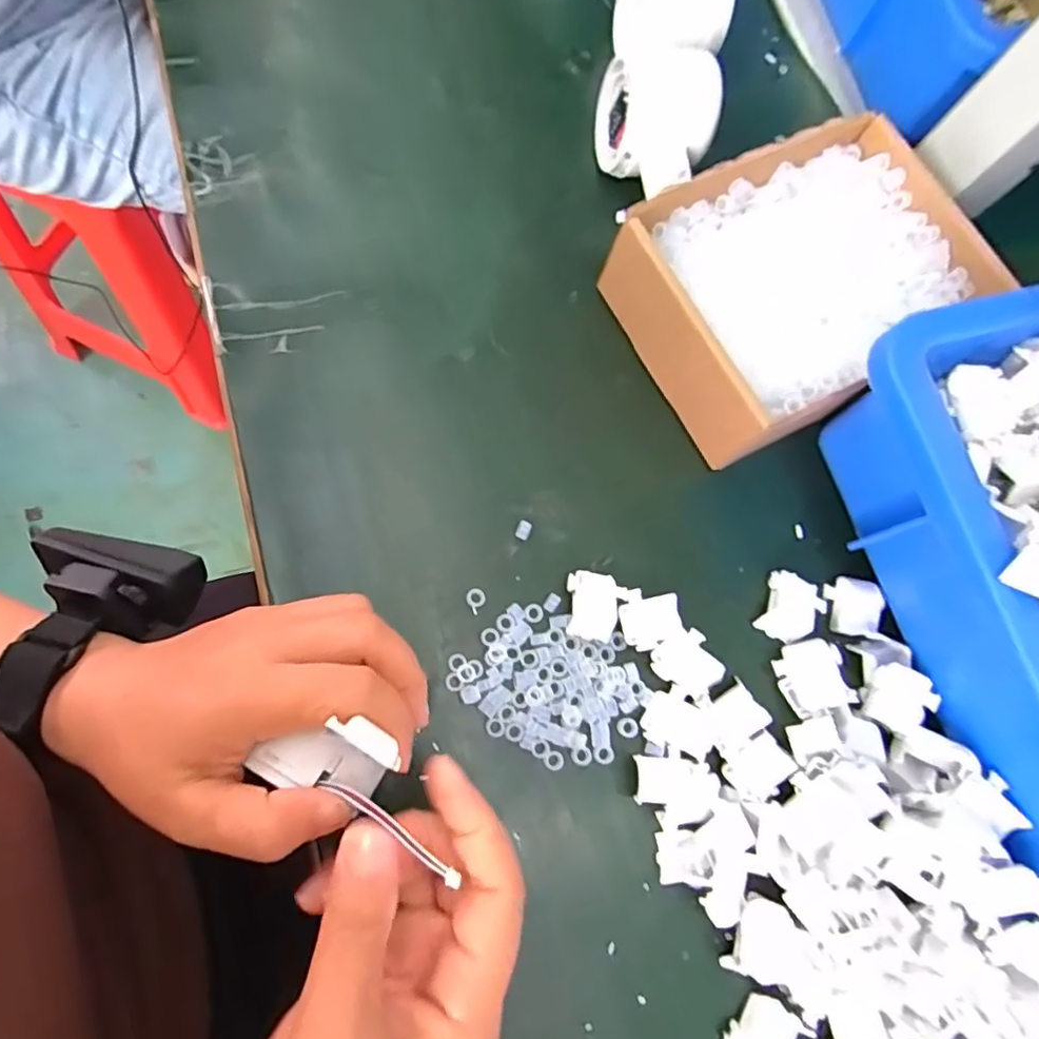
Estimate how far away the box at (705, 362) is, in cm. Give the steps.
Opposite edges: (645, 367), (938, 181)
Physical size ≈ 18.7 cm
Size in the image = √((938 − 645)² + (367 − 181)²) = 347 px
Focal length ≈ 620 px
Distance = focal length × physical size / size in the image = 620 × 18.7 / 347 = 33.4 cm
